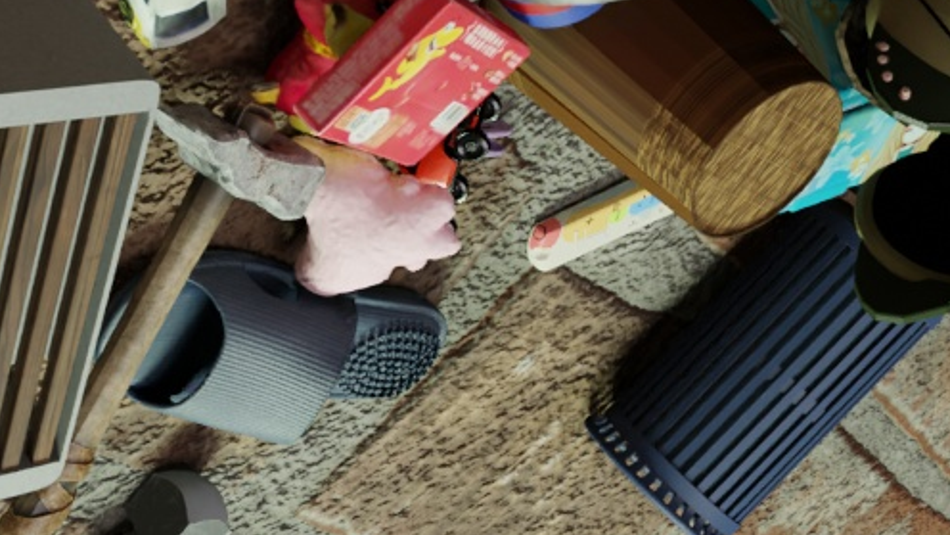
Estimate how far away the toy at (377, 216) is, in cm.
94.1
